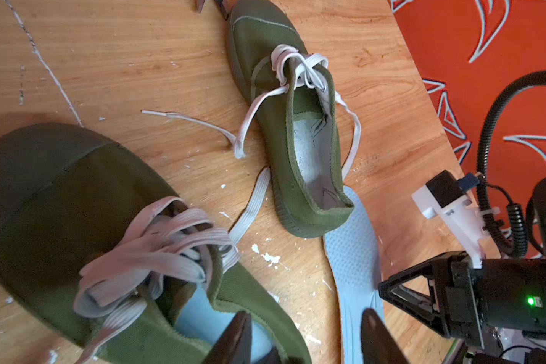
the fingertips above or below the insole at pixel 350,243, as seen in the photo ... below
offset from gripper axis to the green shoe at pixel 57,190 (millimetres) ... left by 159, up by 6
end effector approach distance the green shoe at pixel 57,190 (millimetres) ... 81
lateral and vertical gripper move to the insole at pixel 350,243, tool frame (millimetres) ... right by 56, down by 124
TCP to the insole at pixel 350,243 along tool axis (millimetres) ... 186
